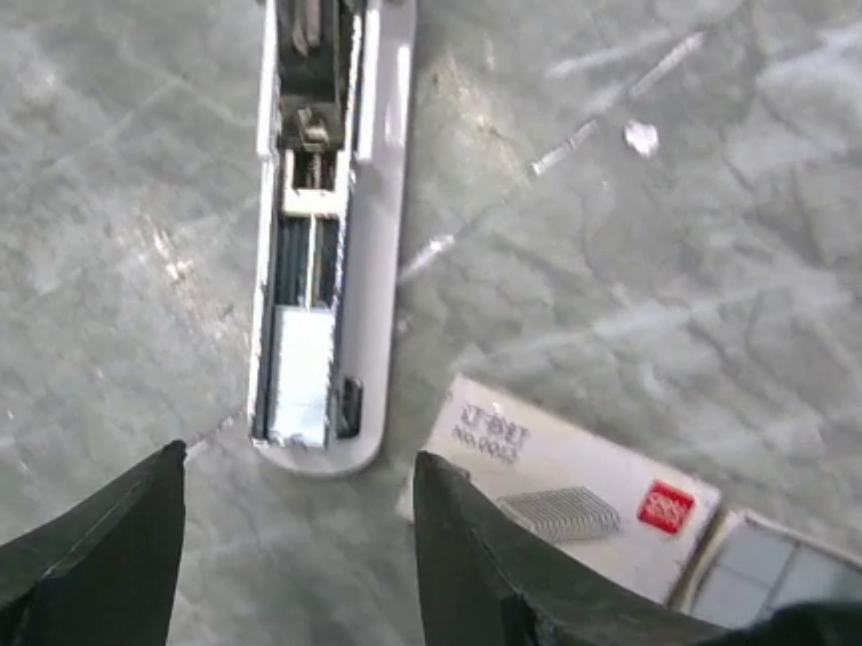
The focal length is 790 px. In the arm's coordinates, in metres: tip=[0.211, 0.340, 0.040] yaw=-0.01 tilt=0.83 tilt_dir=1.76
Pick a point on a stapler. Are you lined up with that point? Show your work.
Stapler: at (320, 202)
Going straight down, the gripper lands at: (325, 453)
Gap right in the picture ≈ 0.002 m
Gap up in the picture ≈ 0.052 m
Picture right, in the arm's axes = (cos(yaw), sin(yaw)) = (cos(-0.01), sin(-0.01)) = (1.000, -0.010)
Picture up, in the arm's axes = (-sin(yaw), cos(yaw)) = (0.010, 1.000)
Move = gap right × picture right + gap up × picture up = 0.002 × (1.000, -0.010) + 0.052 × (0.010, 1.000) = (0.003, 0.052) m
Target = tip + move = (0.211, 0.340) + (0.003, 0.052) = (0.214, 0.392) m
Length of the move = √(0.003² + 0.052²) = 0.052 m
Lined up (within 0.02 m)? 0.052 ≥ 0.02, so no
